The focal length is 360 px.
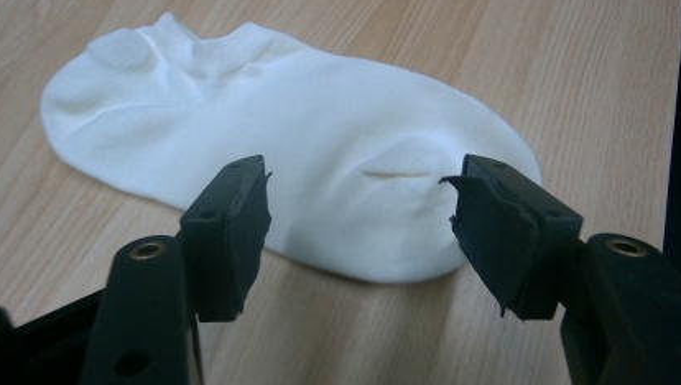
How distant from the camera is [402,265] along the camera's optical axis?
0.109 metres

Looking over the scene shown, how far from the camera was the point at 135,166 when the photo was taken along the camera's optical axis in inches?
5.16

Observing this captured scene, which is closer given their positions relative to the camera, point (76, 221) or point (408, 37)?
point (76, 221)

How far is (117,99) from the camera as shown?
0.135 metres

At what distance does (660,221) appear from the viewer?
121 millimetres

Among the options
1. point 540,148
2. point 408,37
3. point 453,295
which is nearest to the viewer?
point 453,295

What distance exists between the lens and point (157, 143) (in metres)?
0.130

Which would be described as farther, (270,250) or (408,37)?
(408,37)

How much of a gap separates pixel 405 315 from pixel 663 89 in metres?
0.141

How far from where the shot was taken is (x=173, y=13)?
0.554ft

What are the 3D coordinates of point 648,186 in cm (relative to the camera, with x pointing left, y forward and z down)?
(-11.0, 12.7, -0.2)

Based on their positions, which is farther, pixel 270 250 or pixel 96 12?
pixel 96 12

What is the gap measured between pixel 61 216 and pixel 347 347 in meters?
0.111

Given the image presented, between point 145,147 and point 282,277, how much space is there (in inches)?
2.78

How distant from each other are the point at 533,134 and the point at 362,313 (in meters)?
0.094

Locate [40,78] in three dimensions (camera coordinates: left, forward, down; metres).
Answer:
(0.131, 0.154, -0.050)

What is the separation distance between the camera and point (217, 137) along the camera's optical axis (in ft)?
0.387

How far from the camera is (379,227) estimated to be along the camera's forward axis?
0.334 ft

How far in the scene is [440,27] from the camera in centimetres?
16.2

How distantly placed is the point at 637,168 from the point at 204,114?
157 mm

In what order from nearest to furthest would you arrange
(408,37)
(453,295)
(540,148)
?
(453,295), (540,148), (408,37)

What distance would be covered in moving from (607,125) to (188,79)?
0.529ft

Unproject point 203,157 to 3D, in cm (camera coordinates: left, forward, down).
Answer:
(4.6, 11.8, -1.2)
